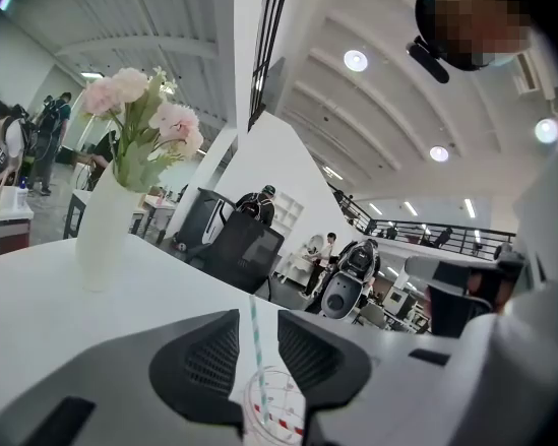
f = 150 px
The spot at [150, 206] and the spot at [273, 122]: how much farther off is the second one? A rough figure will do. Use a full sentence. How much farther the spot at [273, 122] is than the spot at [150, 206] from the camera: 7 feet.
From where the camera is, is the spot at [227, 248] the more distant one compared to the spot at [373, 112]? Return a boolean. False
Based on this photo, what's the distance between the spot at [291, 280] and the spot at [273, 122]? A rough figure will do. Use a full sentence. The distance separating the spot at [291, 280] and the spot at [273, 122] is roughly 15 feet.
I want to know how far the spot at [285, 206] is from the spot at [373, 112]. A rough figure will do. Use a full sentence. A straight line from the spot at [285, 206] to the spot at [373, 112] would be 17 feet long.
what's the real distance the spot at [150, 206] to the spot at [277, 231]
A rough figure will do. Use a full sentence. distance from the spot at [150, 206] to the spot at [277, 231] is roughly 10 feet
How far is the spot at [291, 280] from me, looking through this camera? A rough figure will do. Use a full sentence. The image puts the spot at [291, 280] at a depth of 14 feet.
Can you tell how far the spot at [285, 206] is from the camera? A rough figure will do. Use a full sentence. From the look of it, the spot at [285, 206] is 13 feet from the camera.
